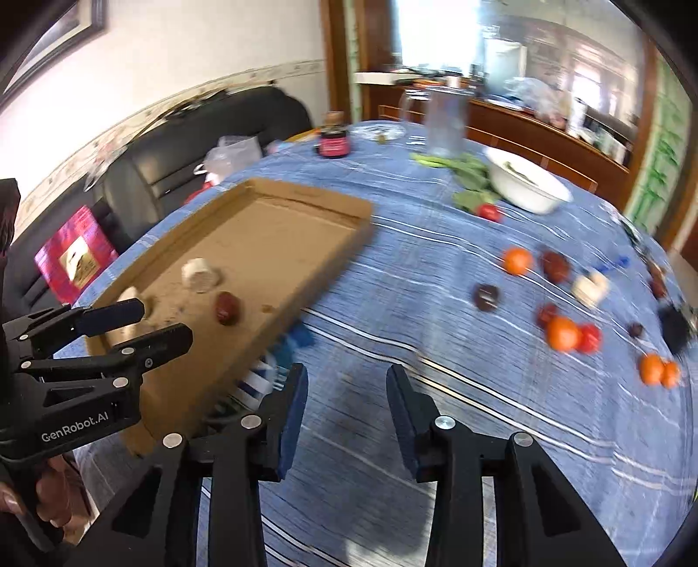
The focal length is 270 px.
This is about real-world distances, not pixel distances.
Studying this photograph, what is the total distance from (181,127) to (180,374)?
116.7 cm

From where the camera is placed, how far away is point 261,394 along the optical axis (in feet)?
0.598

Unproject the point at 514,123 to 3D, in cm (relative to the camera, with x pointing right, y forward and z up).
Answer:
(57.5, 62.4, 60.2)

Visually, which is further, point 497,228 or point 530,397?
point 497,228

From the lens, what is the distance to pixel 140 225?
828 millimetres

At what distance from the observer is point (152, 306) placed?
9.47 inches

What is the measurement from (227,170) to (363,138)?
457 millimetres

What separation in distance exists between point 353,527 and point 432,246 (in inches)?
10.47

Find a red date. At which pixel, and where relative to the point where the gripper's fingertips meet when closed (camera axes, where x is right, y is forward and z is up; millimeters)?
(227, 307), offset (-101, 83, 31)

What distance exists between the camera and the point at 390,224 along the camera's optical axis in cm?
30.4

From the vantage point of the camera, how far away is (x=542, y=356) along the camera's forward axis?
0.598ft

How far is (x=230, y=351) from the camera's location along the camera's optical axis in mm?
204

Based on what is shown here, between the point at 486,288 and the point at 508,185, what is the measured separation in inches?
8.31

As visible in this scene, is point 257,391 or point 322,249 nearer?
point 257,391

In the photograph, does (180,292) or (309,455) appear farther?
(180,292)

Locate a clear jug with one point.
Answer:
(445, 123)

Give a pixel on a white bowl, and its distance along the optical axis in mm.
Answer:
(528,187), 276 mm

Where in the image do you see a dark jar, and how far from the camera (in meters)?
(333, 142), 0.427 meters

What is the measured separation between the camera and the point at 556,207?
0.332 m

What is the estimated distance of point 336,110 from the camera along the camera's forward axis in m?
1.268

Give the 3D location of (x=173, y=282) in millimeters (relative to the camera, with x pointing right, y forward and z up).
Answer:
(-196, 261, 21)

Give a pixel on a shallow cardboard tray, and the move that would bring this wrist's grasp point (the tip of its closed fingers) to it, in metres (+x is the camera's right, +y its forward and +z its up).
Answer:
(306, 204), offset (-0.049, 0.187, 0.156)
